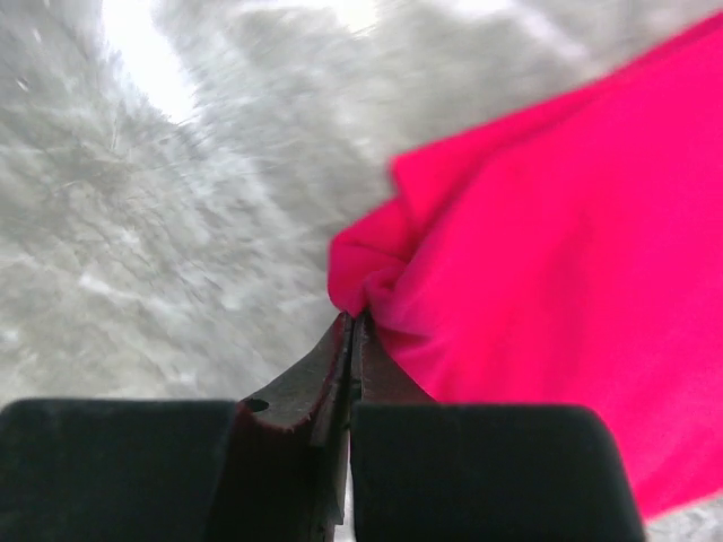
Question: Give an estimate of the distance between the spot at [380, 193] and the spot at [50, 378]. (Unit: centimeters)
Answer: about 15.4 centimeters

Question: Tell me if the spot at [480, 44] is farther away than the spot at [50, 378]. Return a boolean.
Answer: false

Question: Please report the distance between the lens and the spot at [649, 482]. (Unit: centimeters)
Answer: about 22.0 centimeters

Question: Farther one, the spot at [380, 193] or the spot at [670, 465]?
Answer: the spot at [670, 465]

Question: I'd like the distance from the camera to the spot at [706, 213]. (Unit: centimeters)
Answer: about 17.1 centimeters

Question: the depth at the spot at [593, 58]? (Unit: centimeters)
Answer: about 15.7 centimeters

